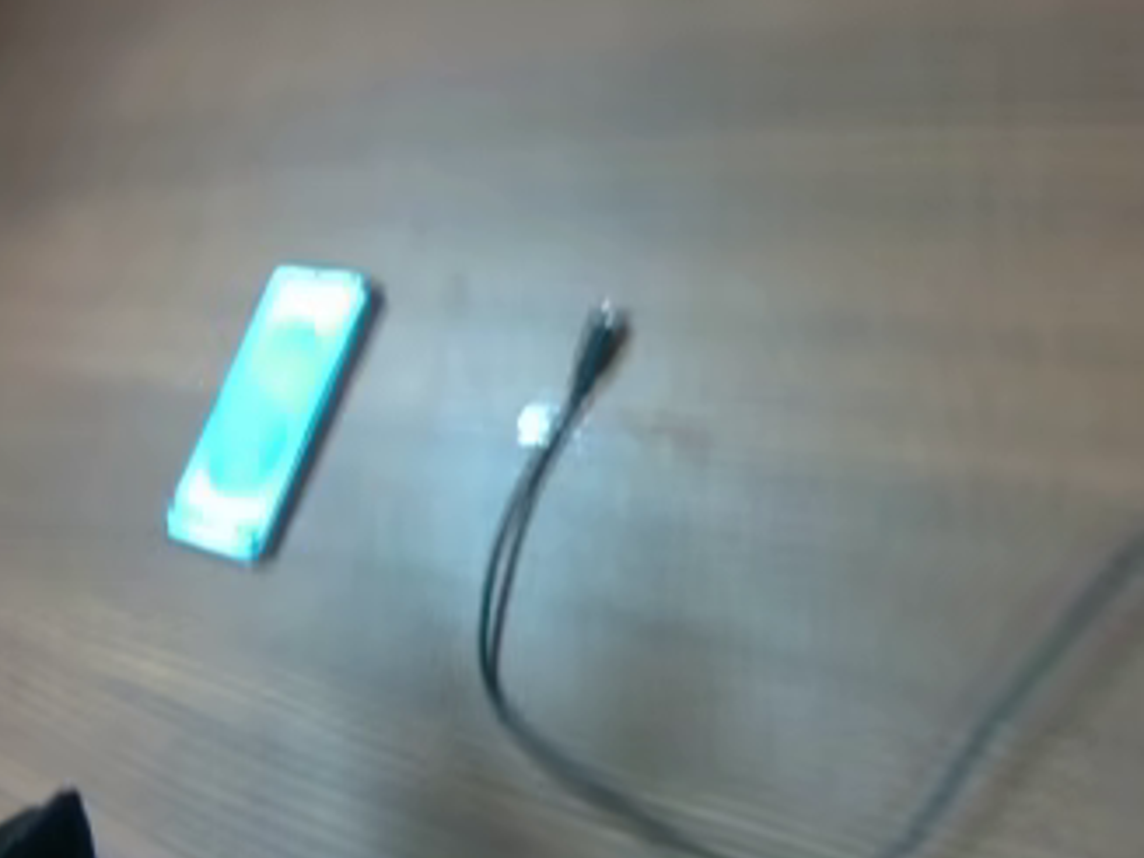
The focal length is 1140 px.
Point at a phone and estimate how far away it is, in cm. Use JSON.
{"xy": [257, 439], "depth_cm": 54.3}
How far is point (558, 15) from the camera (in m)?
0.57
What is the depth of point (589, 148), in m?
0.53
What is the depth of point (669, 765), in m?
0.40
